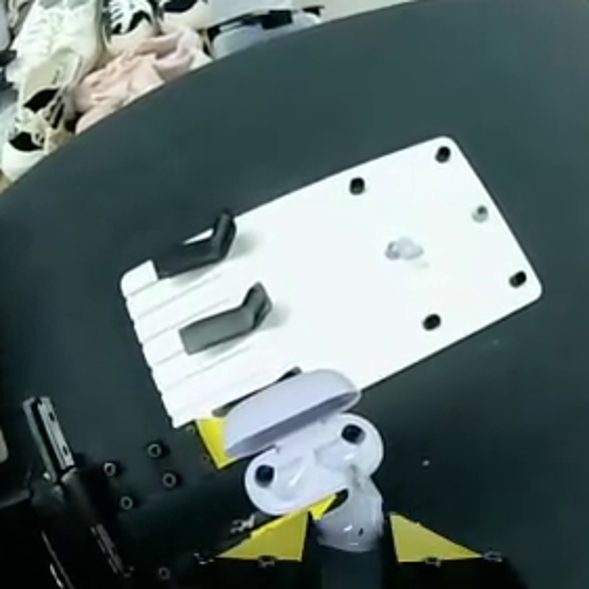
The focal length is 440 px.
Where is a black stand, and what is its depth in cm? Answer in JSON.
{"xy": [231, 321], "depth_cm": 28.8}
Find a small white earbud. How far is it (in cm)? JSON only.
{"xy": [346, 518], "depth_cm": 11.5}
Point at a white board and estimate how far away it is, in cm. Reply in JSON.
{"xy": [342, 273], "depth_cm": 32.2}
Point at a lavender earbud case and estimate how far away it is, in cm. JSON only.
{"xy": [304, 437], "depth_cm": 14.8}
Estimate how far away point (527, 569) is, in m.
0.308
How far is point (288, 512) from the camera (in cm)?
14.4
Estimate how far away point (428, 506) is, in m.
0.311
